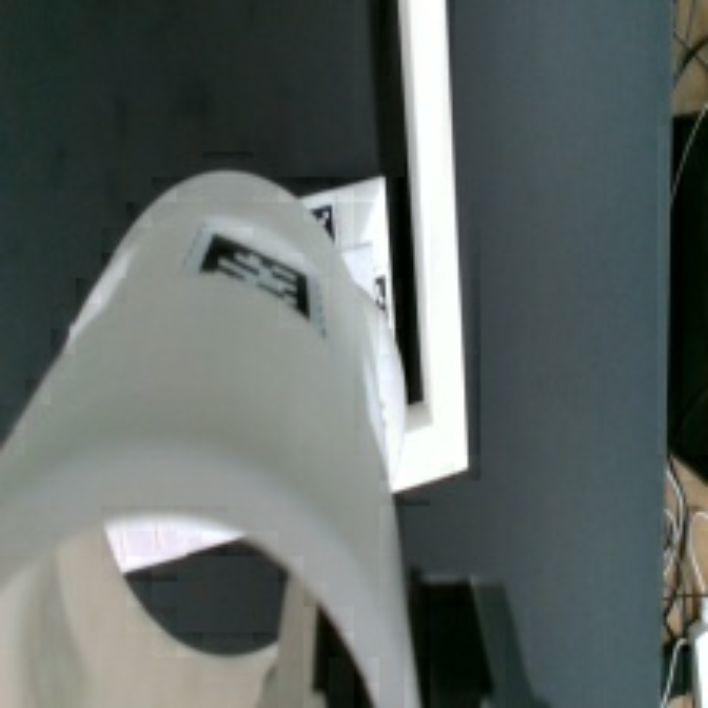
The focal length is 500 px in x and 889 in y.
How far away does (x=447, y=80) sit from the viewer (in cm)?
27.6

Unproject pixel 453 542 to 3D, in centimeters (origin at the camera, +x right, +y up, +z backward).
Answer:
(6.5, -7.4, -34.1)

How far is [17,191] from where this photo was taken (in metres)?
0.291

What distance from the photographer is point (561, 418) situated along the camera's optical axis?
0.337 metres

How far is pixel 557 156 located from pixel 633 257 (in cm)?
6.6

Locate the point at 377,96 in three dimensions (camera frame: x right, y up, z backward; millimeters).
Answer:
(11, 86, -303)

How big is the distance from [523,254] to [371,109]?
0.111 m

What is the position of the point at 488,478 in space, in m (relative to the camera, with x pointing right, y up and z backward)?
(0.087, -0.050, -0.338)

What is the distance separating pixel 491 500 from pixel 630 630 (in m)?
0.122

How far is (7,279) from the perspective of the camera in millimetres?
296

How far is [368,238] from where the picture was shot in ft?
0.960

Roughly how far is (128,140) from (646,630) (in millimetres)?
395

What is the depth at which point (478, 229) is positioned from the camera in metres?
0.318

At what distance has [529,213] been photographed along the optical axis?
1.047 feet

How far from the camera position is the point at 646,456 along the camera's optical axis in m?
0.346

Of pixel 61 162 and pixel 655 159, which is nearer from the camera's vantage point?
pixel 61 162

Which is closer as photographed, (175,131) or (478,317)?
(175,131)

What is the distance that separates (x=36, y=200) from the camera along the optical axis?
0.959 feet

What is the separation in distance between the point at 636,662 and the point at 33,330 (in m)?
0.425

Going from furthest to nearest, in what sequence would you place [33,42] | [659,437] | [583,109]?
1. [659,437]
2. [583,109]
3. [33,42]

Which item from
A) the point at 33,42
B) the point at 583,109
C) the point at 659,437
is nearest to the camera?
the point at 33,42

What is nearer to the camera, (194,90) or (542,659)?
(194,90)

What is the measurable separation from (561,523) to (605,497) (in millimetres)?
32
